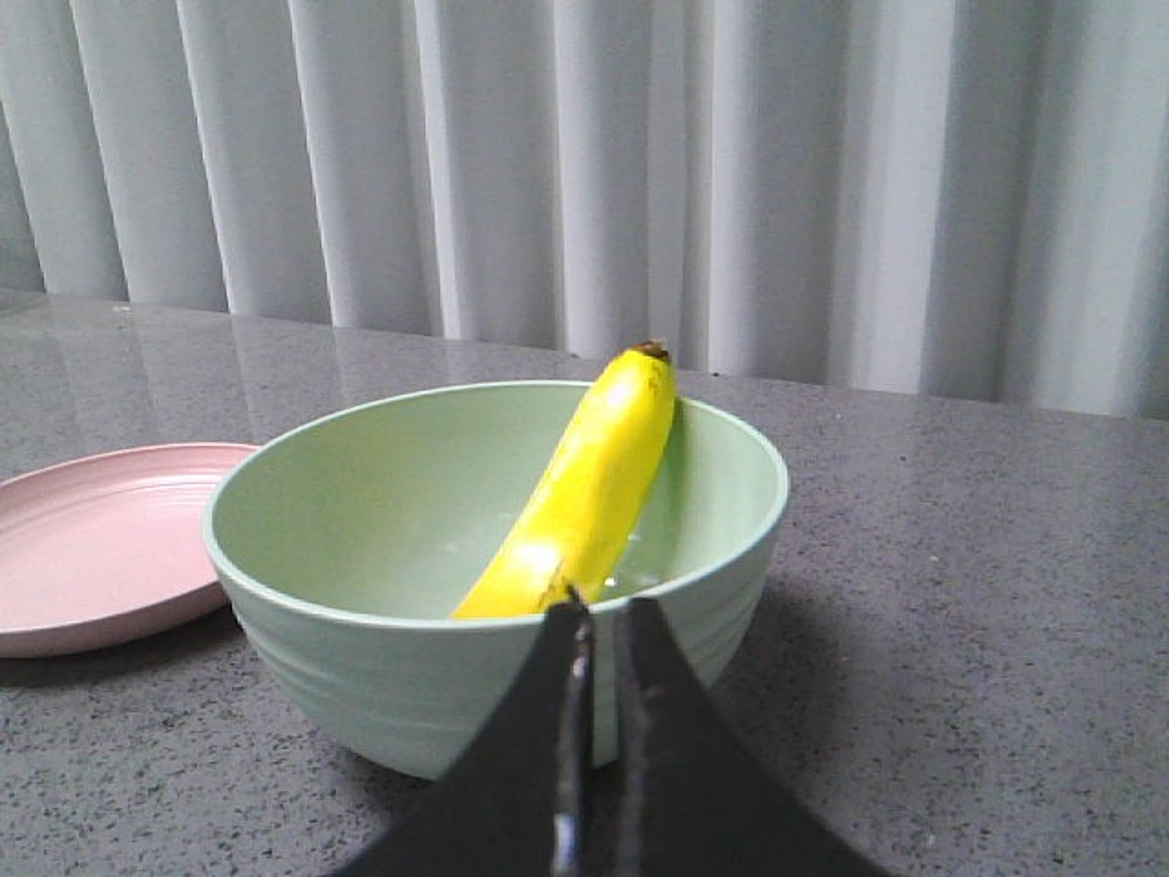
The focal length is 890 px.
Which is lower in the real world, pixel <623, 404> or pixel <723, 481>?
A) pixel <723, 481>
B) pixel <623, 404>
A)

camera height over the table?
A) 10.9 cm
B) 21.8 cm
B)

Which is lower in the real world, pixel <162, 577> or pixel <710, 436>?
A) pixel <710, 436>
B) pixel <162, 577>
B)

